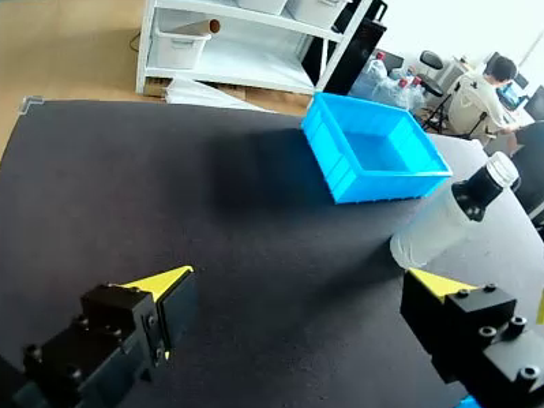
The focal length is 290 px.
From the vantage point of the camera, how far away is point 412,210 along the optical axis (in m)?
0.45

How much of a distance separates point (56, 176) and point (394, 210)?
1.588 feet

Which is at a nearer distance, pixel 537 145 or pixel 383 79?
pixel 537 145

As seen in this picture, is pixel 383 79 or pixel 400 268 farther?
pixel 383 79

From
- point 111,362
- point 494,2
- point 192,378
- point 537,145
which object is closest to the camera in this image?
point 111,362

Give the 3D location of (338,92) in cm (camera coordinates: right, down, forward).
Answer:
(46.8, -78.6, 188.0)

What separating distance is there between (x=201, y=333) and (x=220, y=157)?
8.88 inches

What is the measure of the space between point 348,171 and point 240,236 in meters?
0.16

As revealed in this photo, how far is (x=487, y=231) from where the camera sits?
50.3 cm

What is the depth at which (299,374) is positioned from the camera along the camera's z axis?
249mm

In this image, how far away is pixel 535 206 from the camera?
108.1cm

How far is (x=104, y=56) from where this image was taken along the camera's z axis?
4.912 ft

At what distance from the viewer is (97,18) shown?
1.71m

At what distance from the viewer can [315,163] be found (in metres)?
0.43

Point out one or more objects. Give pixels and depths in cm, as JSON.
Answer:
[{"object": "bottle", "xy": [449, 214], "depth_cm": 29.3}]

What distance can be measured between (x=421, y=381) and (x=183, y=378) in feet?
0.90

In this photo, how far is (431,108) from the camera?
2086 mm

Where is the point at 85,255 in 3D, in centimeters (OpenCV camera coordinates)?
(-18.7, 5.8, 24.2)
